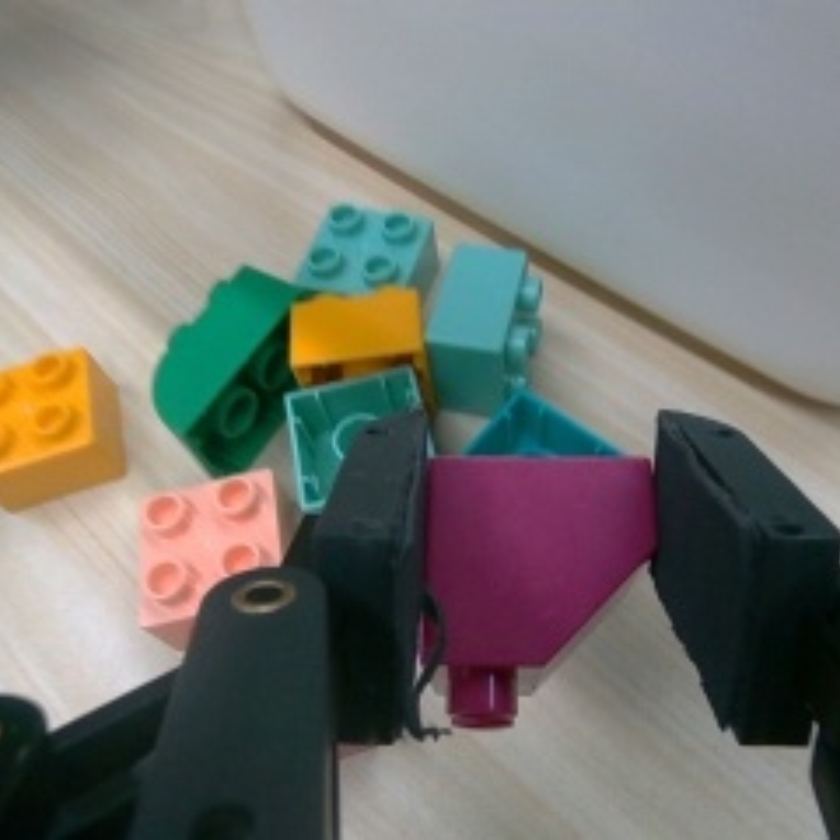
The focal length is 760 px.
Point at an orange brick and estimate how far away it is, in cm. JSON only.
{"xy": [47, 418], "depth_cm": 18.7}
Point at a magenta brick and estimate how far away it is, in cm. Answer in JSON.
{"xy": [526, 568], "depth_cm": 9.7}
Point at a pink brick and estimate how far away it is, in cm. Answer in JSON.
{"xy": [208, 544], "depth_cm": 16.8}
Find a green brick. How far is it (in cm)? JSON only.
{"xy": [225, 369], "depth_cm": 17.8}
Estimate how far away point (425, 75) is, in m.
0.19
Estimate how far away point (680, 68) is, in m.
0.14
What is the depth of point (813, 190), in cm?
14.1
